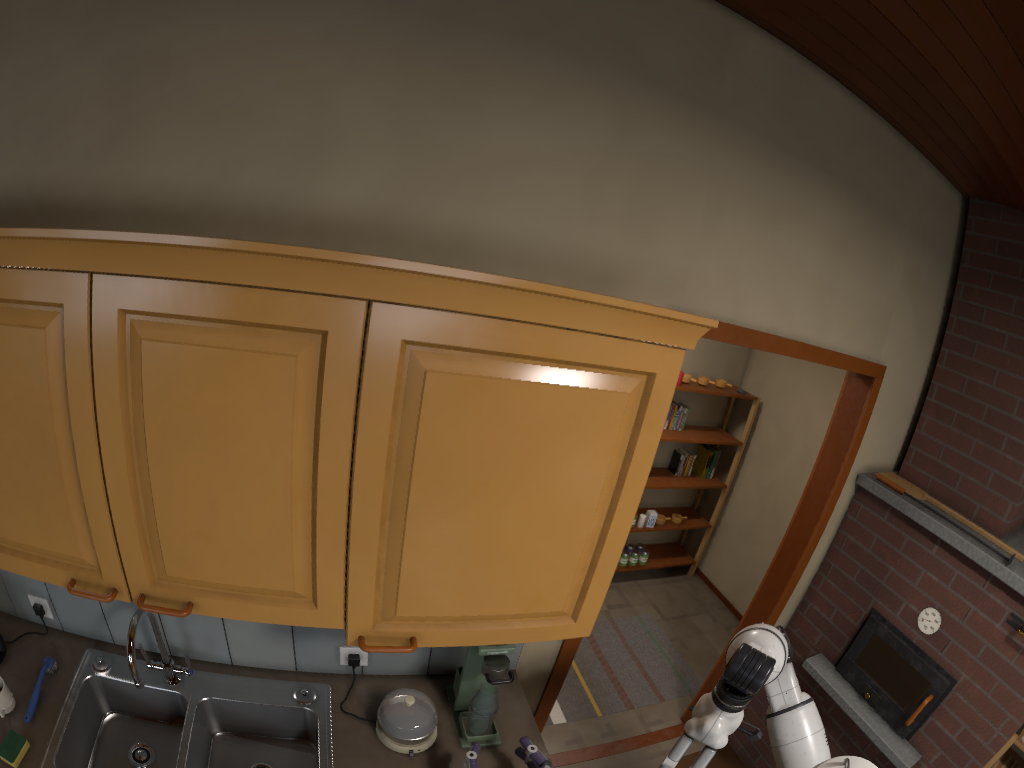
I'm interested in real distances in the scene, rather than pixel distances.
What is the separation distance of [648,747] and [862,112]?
2.92m

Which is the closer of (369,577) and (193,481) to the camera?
(193,481)

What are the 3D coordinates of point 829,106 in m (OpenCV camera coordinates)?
(0.968, -0.846, 1.124)

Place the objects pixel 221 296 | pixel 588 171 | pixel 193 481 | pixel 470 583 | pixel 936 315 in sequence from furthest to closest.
pixel 936 315 → pixel 588 171 → pixel 470 583 → pixel 193 481 → pixel 221 296

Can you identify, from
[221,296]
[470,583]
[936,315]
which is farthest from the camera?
[936,315]

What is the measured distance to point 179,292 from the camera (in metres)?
0.59

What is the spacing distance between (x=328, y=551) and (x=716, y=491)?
348.5 cm

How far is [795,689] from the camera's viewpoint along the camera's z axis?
100.7 cm

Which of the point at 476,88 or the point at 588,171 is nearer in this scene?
the point at 476,88

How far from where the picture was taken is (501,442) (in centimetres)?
80.6

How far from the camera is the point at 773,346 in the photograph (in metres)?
1.30

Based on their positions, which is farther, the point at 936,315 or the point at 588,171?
the point at 936,315

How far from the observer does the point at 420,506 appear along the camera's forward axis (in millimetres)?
804

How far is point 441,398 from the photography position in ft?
2.47

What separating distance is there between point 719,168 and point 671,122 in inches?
7.05

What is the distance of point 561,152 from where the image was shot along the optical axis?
3.243 ft

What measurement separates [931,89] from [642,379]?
1.19 meters

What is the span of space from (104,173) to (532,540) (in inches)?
46.04

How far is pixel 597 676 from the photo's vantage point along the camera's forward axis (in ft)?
8.14

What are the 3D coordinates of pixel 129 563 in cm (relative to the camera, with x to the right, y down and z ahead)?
(-71.0, 33.3, 68.3)

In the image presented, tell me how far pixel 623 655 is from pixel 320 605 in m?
2.48

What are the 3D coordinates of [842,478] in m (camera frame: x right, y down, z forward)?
(1.309, 0.374, 1.634)

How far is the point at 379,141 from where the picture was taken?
2.900 ft
